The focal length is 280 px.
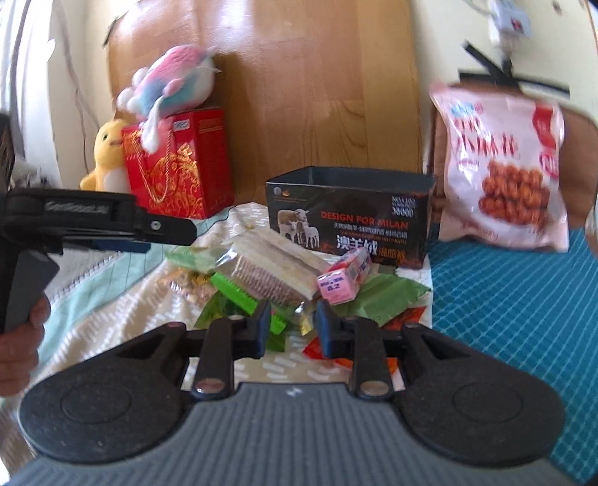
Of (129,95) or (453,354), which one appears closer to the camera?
(453,354)

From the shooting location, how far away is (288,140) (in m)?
0.45

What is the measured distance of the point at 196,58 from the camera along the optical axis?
1.201 feet

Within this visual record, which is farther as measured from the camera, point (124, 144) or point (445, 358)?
point (124, 144)

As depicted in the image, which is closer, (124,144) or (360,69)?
(360,69)

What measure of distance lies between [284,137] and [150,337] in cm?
43.1

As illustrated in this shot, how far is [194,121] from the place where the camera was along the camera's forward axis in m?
0.40

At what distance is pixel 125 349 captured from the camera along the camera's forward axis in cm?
6.8

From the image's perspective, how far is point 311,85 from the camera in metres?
0.39

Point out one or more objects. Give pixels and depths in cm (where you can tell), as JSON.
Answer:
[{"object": "crinkly gold foil wrapper", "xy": [304, 318]}, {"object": "blue waffle-weave mat", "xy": [516, 299], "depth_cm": 21.6}, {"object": "flat matte green sachet", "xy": [389, 299]}, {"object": "small pink carton", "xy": [342, 280]}, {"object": "quilted bedspread", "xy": [112, 329], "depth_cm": 22.3}, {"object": "bright green ridged plastic clip", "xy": [239, 295]}]

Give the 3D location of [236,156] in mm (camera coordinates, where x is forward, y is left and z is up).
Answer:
(501, 103, 158)

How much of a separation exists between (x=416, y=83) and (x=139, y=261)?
18.20 inches

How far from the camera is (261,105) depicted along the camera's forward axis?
441mm

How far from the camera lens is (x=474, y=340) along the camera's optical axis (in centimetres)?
18.4

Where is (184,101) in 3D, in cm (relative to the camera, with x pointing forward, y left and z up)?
(39.1, 17.3, 22.6)

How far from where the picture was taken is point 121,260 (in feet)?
1.12

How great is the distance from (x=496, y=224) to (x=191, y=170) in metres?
0.46

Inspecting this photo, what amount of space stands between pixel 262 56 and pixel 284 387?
48.8cm
